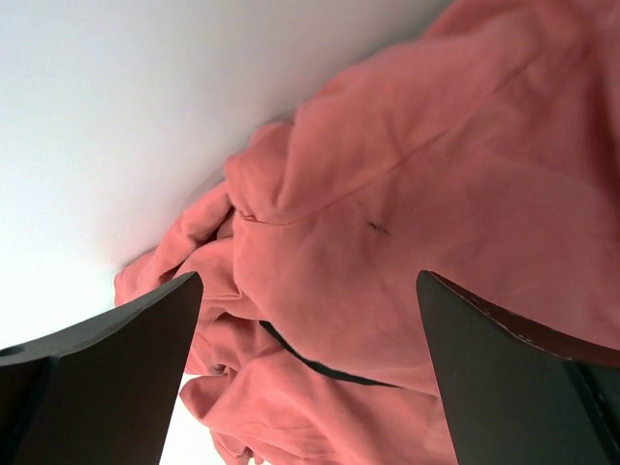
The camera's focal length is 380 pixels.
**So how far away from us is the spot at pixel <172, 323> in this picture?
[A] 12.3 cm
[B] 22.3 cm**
A

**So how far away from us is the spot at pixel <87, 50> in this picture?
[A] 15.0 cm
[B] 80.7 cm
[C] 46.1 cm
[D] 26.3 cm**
A

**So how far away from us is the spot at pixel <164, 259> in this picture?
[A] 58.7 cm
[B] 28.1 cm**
B

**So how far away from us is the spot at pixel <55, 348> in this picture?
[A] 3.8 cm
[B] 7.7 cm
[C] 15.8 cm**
B

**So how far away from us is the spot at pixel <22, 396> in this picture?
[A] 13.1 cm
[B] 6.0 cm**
B

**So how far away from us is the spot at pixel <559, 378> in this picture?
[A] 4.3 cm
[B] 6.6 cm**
B

